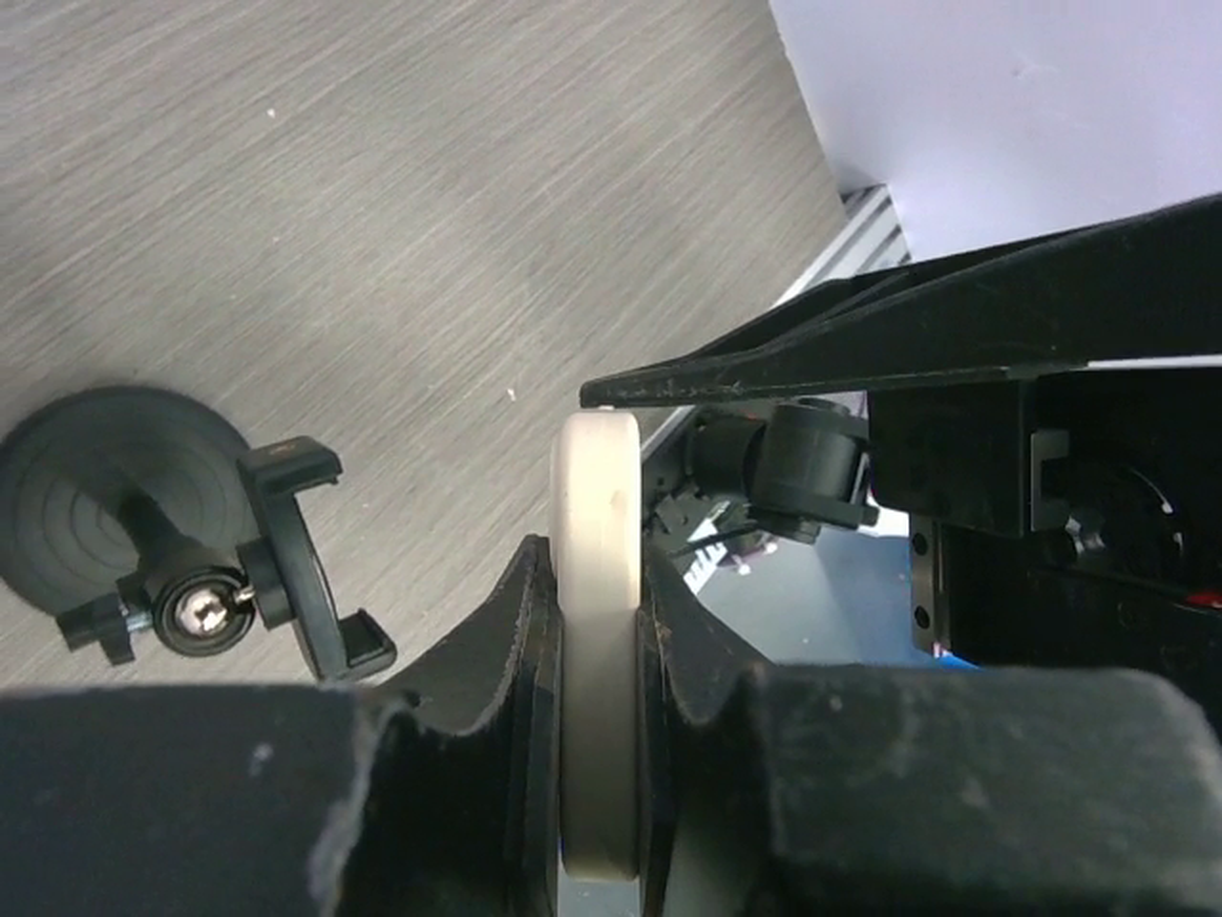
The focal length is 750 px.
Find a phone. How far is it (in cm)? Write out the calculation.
Position in the image: (604, 554)
Endpoints: (596, 413), (596, 879)
Size in the image = 879 − 413 = 466 px
True size ≈ 6.7 cm
Depth = focal length × true size ÷ size in the image = 750 × 6.7 ÷ 466 = 10.8 cm
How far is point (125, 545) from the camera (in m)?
0.331
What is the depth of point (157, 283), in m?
0.342
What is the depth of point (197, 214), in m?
0.349
